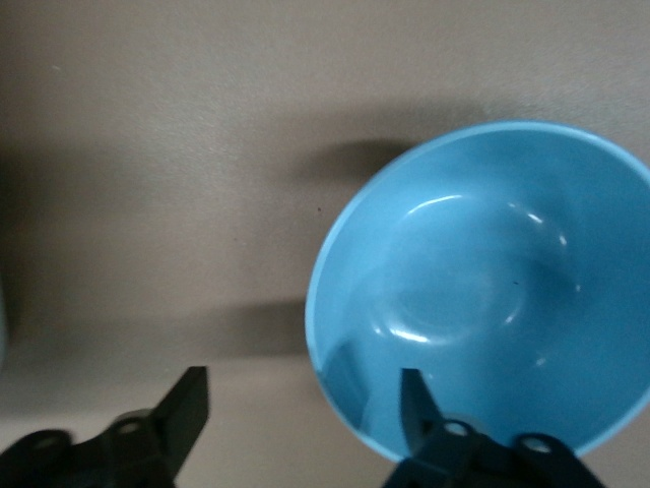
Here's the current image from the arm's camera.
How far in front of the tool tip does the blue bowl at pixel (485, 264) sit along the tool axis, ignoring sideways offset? 1.8 cm
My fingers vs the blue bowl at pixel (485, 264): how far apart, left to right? 8.2 cm to the right
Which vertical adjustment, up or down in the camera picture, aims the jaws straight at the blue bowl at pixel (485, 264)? Up
